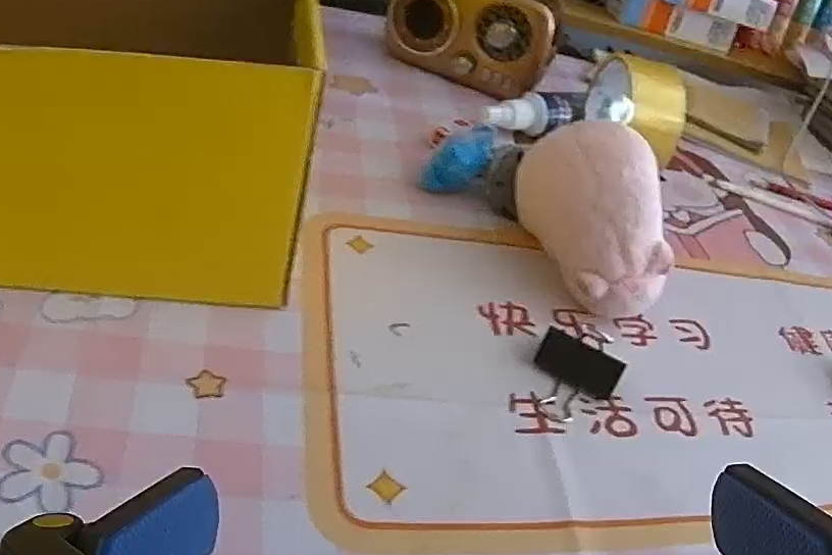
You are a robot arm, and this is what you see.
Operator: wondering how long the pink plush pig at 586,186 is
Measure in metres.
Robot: about 0.106 m
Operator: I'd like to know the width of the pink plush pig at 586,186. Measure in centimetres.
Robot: about 7.1 cm
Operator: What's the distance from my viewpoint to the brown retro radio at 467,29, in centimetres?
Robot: about 58.9 cm
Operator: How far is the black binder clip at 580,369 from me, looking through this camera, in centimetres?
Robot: about 35.7 cm
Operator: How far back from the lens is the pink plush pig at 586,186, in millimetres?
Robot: about 386 mm
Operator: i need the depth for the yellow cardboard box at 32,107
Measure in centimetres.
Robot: about 25.3 cm
